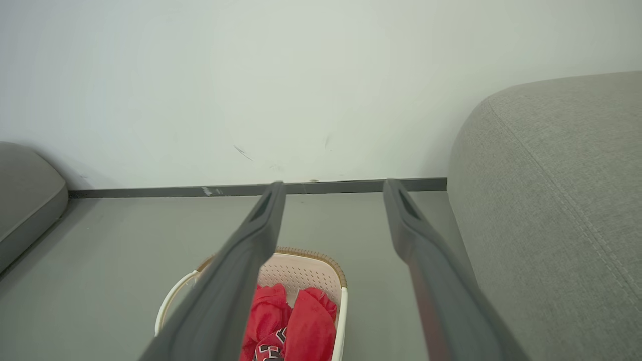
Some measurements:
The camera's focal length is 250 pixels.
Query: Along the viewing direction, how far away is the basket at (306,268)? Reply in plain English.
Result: Estimated at 0.470m.
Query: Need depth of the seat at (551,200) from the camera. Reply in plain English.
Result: The seat at (551,200) sits about 0.243m away.
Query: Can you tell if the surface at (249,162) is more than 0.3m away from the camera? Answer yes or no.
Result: yes
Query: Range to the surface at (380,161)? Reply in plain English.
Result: About 0.656m.
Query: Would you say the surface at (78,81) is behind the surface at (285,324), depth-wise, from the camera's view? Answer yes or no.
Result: yes
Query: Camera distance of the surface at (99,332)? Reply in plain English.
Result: Looks like 0.563m.
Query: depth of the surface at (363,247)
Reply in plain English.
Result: The camera is 0.609m from the surface at (363,247).
